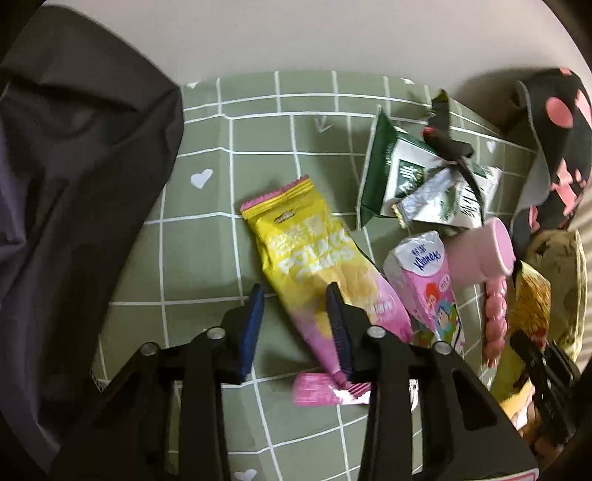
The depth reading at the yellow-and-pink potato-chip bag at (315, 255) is 13 cm.
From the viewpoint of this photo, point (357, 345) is 7 cm away.
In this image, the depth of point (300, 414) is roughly 11 cm.
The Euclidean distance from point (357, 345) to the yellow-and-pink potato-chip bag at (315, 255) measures 6 cm.
